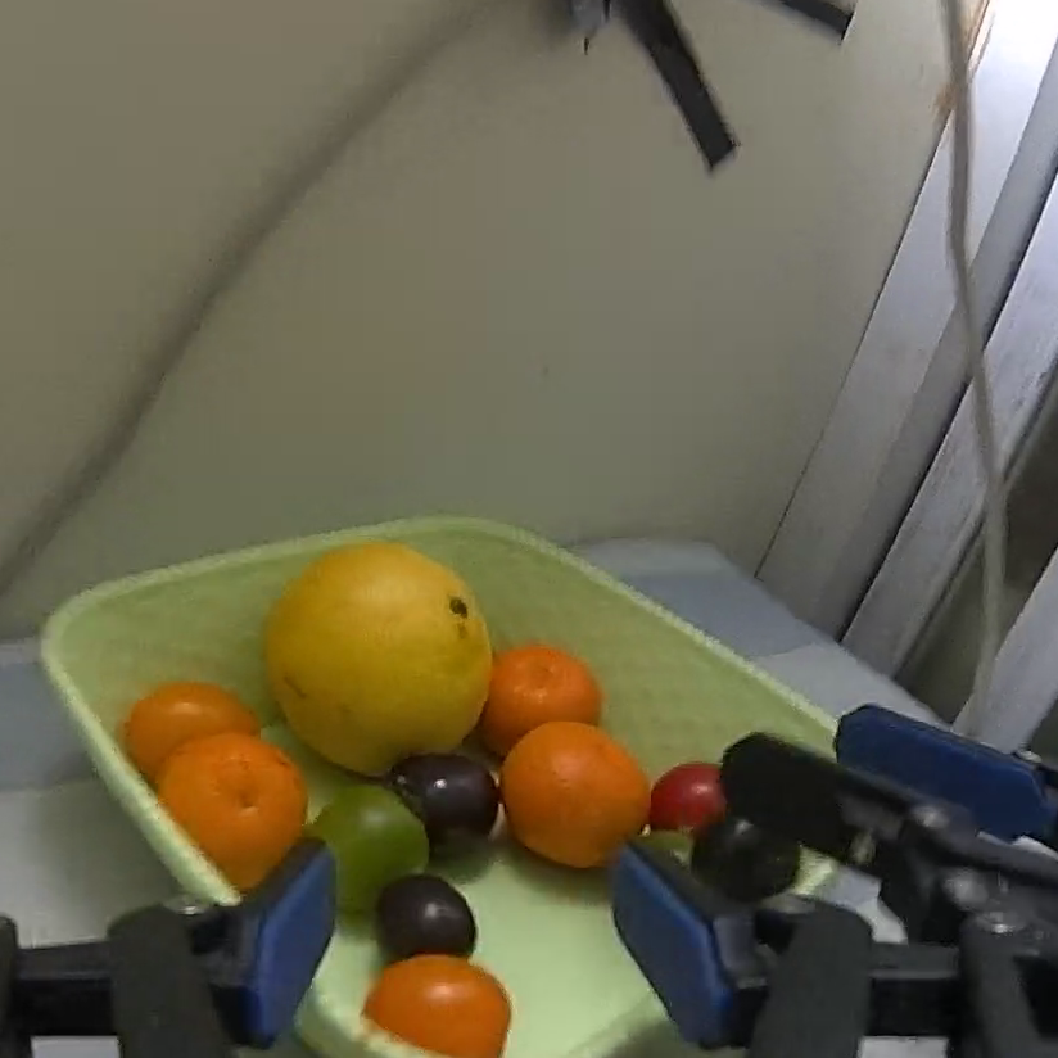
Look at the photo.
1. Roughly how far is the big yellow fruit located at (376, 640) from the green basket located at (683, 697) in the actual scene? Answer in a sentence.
The big yellow fruit located at (376, 640) and the green basket located at (683, 697) sit about 10.0 centimeters from each other.
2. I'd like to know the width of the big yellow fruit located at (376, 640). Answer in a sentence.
A gripper closing on the big yellow fruit located at (376, 640) needs an opening of about 5.9 centimeters.
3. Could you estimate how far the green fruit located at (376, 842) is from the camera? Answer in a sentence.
From the lens, the green fruit located at (376, 842) is about 21.9 centimeters away.
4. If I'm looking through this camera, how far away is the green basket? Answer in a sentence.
The distance between the lens and the green basket is 28.7 centimeters.
